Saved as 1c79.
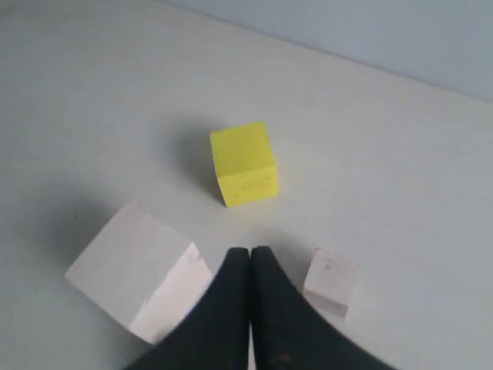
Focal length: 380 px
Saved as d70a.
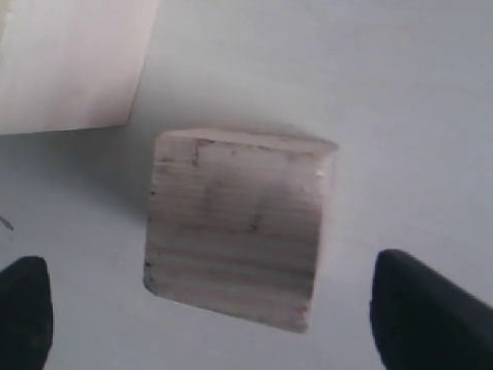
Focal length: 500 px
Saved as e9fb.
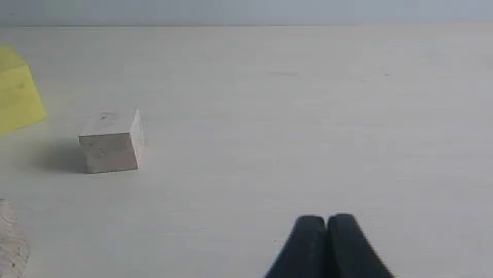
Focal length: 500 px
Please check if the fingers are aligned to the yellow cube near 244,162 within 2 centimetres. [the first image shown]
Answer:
no
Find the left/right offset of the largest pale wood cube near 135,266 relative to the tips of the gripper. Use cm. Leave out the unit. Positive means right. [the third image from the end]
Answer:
-9.1
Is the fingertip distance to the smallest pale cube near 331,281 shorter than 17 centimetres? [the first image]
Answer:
no
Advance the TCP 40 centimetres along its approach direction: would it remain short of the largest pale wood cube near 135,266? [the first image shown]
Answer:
no
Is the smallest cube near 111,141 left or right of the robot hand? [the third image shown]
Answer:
left
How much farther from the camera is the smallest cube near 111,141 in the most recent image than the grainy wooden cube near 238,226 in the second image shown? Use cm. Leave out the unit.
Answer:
27.7
